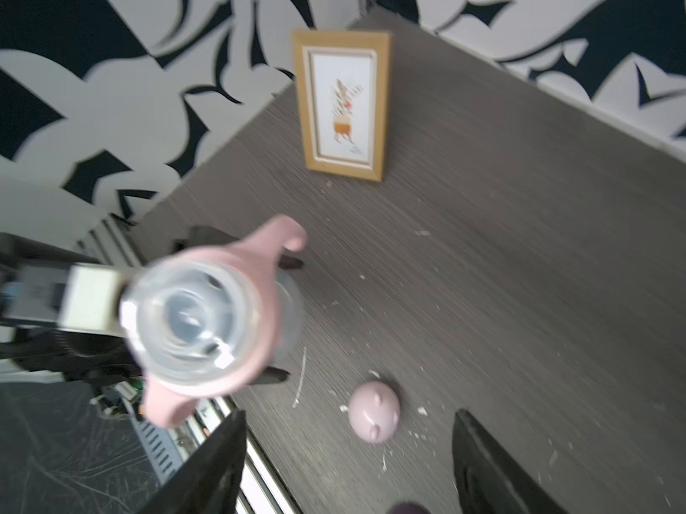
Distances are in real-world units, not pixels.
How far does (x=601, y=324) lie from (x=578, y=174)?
0.22 m

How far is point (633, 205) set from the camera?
40.2 cm

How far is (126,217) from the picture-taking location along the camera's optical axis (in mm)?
626

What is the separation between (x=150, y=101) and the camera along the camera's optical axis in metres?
0.53

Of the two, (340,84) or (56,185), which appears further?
(56,185)

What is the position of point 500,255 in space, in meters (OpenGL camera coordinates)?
(0.237, 0.003, -0.421)

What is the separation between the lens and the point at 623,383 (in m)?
0.33

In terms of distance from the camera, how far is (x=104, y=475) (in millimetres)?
442

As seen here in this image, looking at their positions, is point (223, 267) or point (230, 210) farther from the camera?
point (230, 210)

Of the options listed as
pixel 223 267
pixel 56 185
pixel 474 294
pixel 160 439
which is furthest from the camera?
pixel 56 185

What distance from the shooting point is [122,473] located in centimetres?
43.8

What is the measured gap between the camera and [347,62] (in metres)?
0.40

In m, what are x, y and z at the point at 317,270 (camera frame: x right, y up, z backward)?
(-0.043, -0.022, -0.484)

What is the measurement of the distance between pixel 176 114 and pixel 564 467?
0.79m

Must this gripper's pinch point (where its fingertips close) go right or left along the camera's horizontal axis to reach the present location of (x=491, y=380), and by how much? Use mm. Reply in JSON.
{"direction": "right", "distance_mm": 191}

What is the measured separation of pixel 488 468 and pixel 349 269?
0.40m

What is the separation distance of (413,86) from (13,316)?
0.63 m

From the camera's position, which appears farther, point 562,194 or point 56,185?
point 56,185

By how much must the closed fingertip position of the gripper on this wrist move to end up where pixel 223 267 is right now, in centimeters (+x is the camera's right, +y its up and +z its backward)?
(-6.1, 4.7, -4.5)

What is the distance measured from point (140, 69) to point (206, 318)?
0.55 m

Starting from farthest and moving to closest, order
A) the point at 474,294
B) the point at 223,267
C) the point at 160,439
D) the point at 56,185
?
1. the point at 56,185
2. the point at 160,439
3. the point at 474,294
4. the point at 223,267

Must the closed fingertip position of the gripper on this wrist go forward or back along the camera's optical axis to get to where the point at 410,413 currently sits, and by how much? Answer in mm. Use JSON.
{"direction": "forward", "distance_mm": 284}

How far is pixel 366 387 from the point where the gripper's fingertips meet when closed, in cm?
29.7

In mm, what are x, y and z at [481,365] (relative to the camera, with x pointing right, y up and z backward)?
(186, -135, -378)

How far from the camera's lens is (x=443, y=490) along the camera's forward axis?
342 millimetres

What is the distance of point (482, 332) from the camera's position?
0.39 meters

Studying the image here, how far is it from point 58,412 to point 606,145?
0.99 meters
